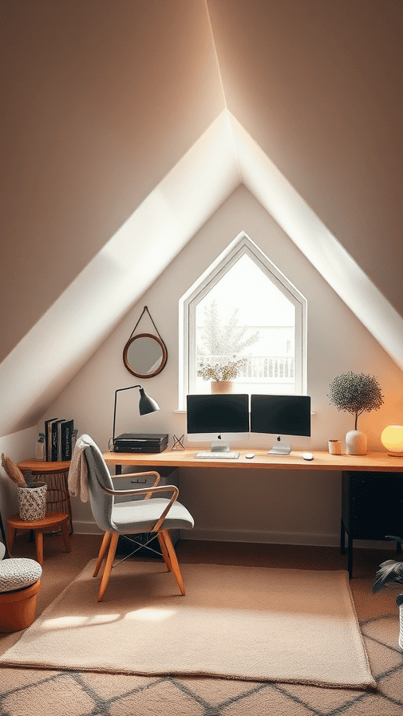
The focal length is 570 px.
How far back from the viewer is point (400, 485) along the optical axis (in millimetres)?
3792

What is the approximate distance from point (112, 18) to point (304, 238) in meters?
2.29

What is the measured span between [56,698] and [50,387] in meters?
2.37

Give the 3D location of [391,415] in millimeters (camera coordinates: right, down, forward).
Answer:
(1445, 440, 4337)

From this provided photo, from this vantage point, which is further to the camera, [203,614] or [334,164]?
[203,614]

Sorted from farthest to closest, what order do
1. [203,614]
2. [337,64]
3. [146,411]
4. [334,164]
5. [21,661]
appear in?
1. [146,411]
2. [203,614]
3. [21,661]
4. [334,164]
5. [337,64]

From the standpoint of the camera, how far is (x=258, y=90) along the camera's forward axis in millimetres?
2360

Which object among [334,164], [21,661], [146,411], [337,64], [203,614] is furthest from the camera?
[146,411]

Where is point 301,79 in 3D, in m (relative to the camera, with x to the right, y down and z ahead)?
(0.32, -0.88, 1.82)

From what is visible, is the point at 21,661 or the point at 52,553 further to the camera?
the point at 52,553

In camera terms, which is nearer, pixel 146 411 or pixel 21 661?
pixel 21 661

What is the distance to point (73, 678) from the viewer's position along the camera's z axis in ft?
8.68

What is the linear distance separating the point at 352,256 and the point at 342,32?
1.39 meters

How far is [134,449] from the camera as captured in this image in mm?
4250

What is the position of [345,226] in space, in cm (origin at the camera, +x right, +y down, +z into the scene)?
(64, -59, 255)

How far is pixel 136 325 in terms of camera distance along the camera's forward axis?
187 inches

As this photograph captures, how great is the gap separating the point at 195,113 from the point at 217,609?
2.75 meters

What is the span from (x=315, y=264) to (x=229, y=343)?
97 centimetres

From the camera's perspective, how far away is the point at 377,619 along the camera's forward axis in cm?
321

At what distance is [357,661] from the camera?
108 inches

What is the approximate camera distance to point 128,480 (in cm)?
420

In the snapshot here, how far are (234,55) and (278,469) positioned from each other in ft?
9.08

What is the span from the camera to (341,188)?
7.35 ft
